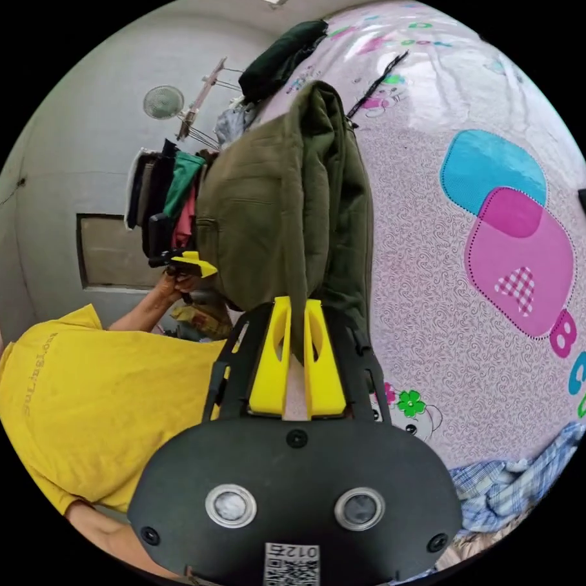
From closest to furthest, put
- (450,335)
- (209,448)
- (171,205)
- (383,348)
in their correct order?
1. (209,448)
2. (450,335)
3. (383,348)
4. (171,205)

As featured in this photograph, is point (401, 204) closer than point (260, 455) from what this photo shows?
No

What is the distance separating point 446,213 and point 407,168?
96 millimetres

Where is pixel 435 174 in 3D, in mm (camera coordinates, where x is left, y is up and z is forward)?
(-196, 164, 170)

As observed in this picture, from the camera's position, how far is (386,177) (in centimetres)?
22.9

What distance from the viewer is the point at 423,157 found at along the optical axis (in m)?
0.18

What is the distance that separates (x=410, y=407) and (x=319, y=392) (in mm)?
224

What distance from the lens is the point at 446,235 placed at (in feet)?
0.55

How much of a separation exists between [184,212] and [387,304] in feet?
2.35

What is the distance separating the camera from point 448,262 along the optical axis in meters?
0.17

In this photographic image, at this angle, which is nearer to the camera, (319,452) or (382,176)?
(319,452)

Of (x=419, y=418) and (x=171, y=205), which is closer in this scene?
(x=419, y=418)

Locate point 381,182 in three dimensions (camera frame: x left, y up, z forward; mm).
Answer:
(-140, 176, 237)

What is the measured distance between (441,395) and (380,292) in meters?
0.16

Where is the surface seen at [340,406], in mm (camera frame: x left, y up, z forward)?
(-18, -42, 58)

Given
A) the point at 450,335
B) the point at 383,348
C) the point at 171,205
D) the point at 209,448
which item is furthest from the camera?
the point at 171,205

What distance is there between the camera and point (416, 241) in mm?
201

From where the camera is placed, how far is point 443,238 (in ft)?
0.56

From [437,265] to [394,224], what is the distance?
0.281ft

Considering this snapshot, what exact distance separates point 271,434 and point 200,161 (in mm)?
755

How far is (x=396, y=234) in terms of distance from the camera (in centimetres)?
22.2

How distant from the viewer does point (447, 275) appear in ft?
0.55

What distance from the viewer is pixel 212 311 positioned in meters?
2.68
